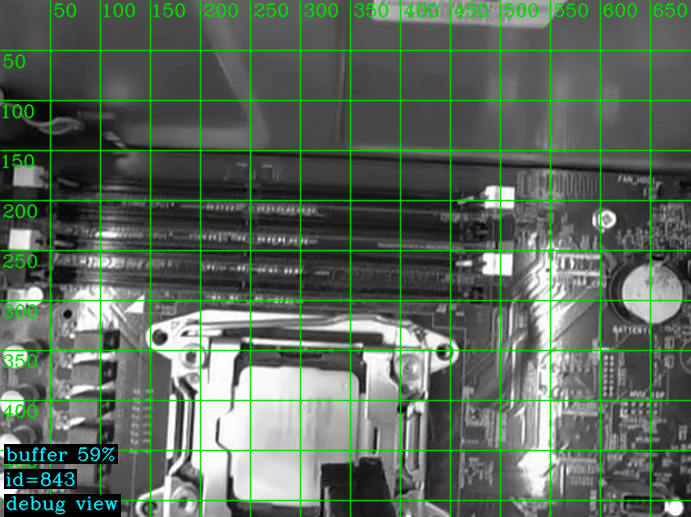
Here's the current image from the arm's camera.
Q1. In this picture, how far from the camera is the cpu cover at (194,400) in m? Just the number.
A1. 0.195

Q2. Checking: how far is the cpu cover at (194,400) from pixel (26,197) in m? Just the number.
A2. 0.083

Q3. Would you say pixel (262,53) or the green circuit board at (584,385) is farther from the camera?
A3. green circuit board at (584,385)

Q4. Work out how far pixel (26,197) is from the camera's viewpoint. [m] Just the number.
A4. 0.186

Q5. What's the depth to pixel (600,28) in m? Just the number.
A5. 0.106

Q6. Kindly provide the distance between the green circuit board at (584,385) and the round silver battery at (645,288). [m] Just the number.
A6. 0.037

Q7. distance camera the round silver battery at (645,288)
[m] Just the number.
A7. 0.201

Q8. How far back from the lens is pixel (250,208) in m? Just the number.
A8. 0.202

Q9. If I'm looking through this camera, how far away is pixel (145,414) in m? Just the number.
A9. 0.198

